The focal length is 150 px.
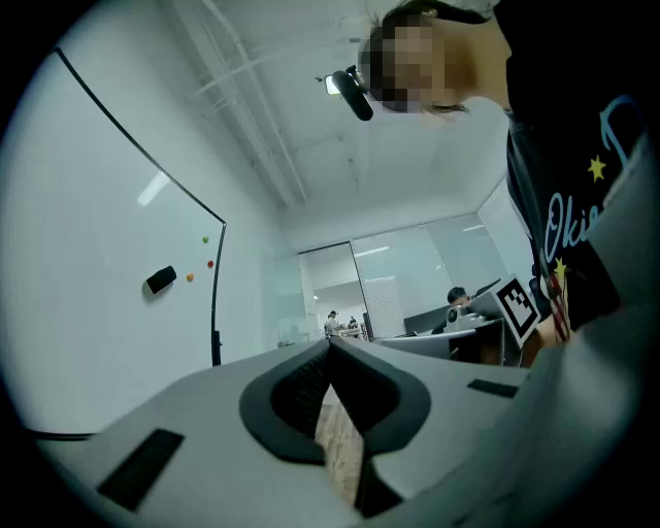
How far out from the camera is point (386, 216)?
227.0 cm

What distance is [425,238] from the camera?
2.052m

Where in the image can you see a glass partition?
(402, 289)

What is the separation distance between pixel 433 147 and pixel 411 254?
194.0 centimetres

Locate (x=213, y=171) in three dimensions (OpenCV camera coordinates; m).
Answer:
(-1.032, -0.820, 1.097)

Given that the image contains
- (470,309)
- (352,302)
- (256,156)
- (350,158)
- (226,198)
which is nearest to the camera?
(470,309)

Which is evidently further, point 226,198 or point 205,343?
point 226,198

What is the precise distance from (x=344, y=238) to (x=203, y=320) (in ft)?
6.507

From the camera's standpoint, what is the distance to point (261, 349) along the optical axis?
4.221ft

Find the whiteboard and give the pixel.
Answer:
(92, 237)

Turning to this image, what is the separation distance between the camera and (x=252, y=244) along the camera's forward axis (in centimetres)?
158.9

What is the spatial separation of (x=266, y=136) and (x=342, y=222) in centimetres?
159.5

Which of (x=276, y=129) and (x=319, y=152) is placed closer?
(x=276, y=129)

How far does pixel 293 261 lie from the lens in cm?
197.6

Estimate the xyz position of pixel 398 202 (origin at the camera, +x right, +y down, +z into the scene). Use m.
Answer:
(1.149, -0.979, 2.324)

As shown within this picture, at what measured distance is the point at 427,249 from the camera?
6.556 feet

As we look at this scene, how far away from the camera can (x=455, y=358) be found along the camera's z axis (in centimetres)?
9.6

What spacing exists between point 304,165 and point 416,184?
1.963 m

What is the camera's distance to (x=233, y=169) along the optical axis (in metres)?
1.406
